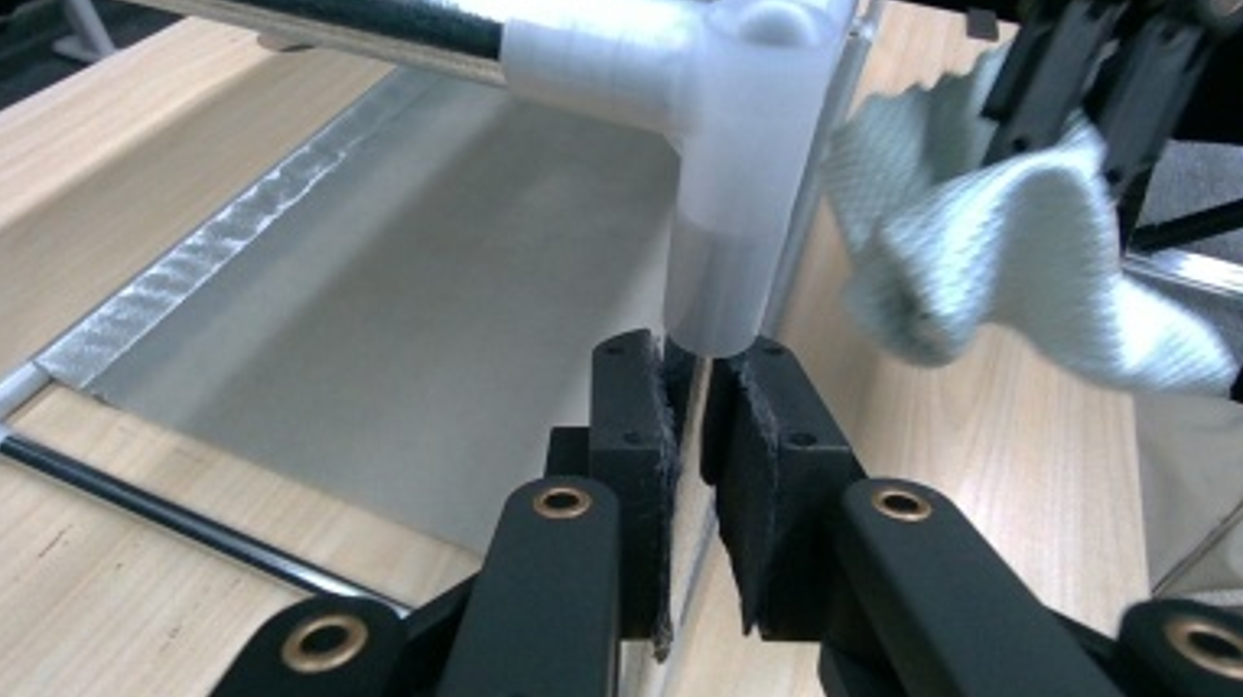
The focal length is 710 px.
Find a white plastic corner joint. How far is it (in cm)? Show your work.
Pixel: (697, 73)
Edges: (504, 73), (806, 164)
Span in pixels = √((806 − 504)² + (164 − 73)²) = 315 px
Actual span ≈ 3.2 cm
Distance = focal length × actual span ÷ span in pixels = 710 × 3.2 ÷ 315 = 7.2 cm
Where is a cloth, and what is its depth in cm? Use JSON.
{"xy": [981, 242], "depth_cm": 12.1}
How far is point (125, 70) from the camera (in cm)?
43.8
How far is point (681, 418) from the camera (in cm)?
9.5
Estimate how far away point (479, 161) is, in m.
0.38
